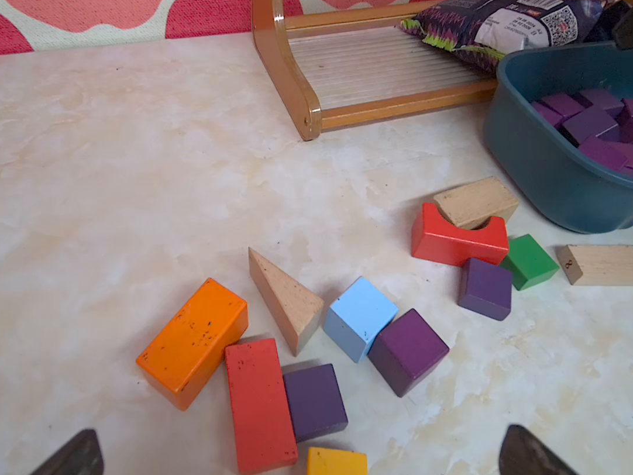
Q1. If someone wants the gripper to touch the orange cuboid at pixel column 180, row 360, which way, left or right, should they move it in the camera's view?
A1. left

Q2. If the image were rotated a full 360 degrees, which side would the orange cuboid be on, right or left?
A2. left

